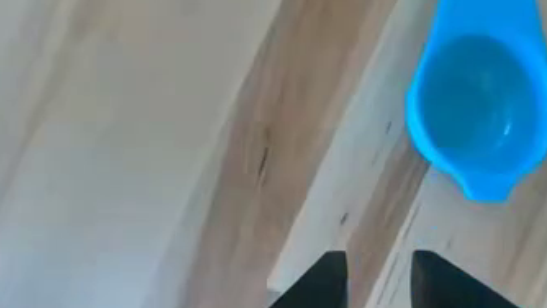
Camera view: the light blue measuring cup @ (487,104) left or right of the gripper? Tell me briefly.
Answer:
Easy: right.
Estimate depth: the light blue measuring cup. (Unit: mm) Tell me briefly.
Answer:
Around 229 millimetres.
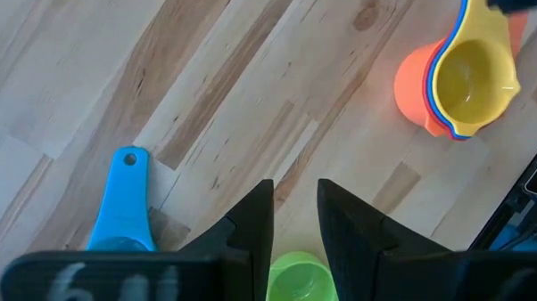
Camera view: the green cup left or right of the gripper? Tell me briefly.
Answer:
Easy: right.
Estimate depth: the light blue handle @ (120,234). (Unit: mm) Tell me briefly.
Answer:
Around 239 millimetres.
